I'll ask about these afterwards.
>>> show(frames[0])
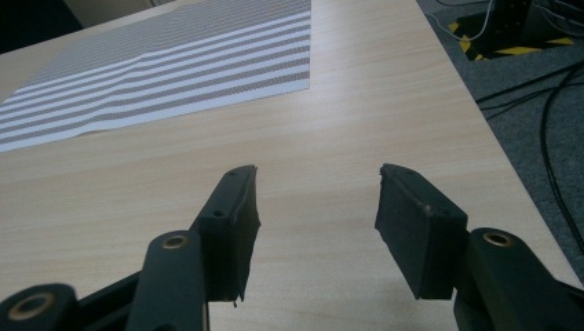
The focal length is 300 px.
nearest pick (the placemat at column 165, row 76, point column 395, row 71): point column 395, row 71
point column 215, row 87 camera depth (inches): 11
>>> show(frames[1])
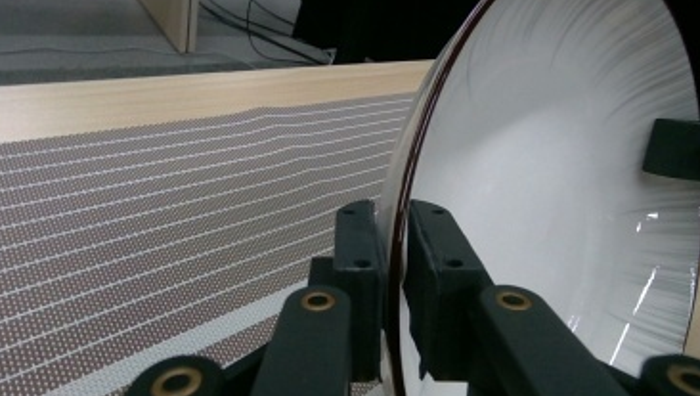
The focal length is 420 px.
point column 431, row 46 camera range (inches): 51
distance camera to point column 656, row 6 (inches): 6
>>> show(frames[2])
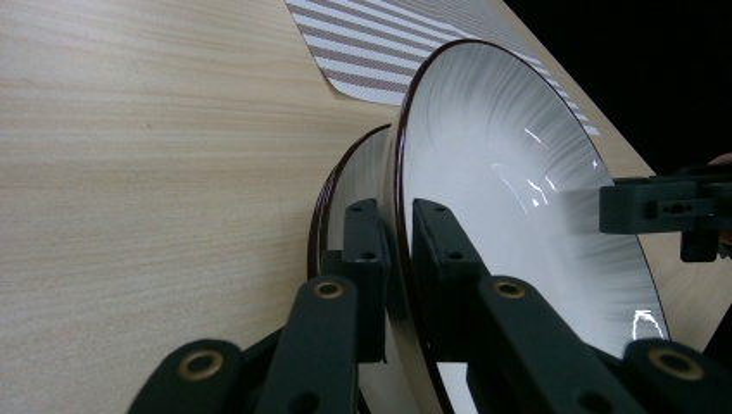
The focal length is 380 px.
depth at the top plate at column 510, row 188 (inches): 8
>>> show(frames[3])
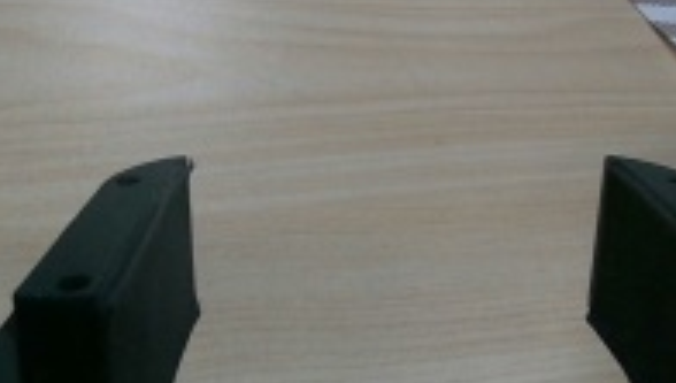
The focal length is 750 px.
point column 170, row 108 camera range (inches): 8
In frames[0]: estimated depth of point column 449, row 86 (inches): 8
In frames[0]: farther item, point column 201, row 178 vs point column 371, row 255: point column 201, row 178
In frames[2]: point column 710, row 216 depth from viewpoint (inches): 7
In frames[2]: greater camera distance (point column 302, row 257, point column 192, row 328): point column 302, row 257
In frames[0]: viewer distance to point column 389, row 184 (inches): 4
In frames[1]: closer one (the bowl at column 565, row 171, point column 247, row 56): bowl at column 565, row 171
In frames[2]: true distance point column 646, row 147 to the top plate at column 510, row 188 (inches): 32
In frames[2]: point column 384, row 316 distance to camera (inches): 3
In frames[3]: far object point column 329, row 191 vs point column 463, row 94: point column 463, row 94
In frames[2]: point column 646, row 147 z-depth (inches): 31
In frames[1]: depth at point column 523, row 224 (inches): 6
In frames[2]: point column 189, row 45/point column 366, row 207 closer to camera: point column 366, row 207
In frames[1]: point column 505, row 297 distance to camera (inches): 3
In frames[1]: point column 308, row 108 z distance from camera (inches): 14
